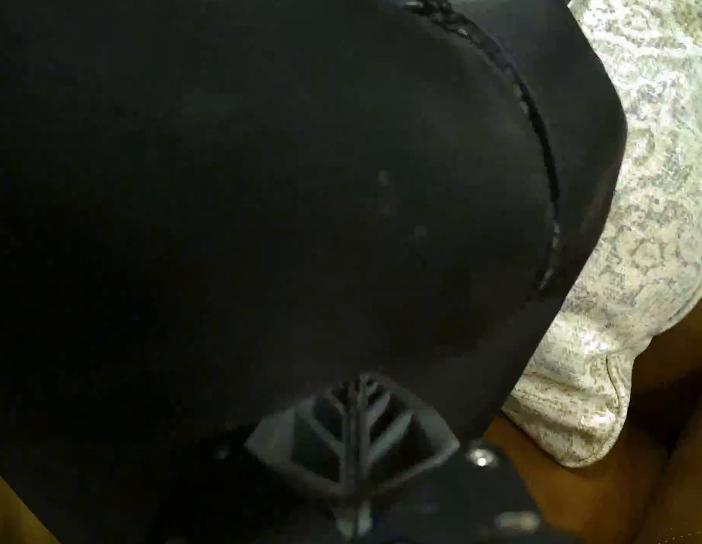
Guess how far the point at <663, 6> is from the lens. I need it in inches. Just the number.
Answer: 6.7
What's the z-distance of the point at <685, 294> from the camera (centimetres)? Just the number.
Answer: 21.1
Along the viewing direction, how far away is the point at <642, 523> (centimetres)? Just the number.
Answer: 21.6
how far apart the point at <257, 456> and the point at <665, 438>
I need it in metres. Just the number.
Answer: 0.455
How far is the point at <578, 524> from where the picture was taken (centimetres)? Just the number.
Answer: 22.6
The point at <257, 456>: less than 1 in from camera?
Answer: nope
